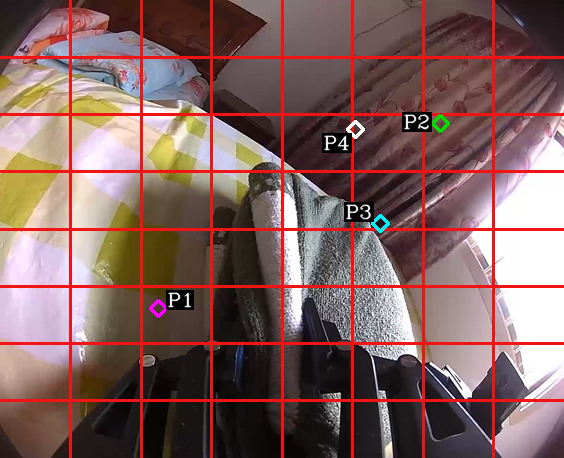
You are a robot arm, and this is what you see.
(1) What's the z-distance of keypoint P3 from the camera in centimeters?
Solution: Somewhere near 72.8 cm.
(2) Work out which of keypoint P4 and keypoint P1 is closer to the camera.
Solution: Keypoint P1 is in front.
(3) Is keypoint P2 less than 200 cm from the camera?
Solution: yes
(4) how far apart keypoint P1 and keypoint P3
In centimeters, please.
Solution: The distance is about 77.1 cm.
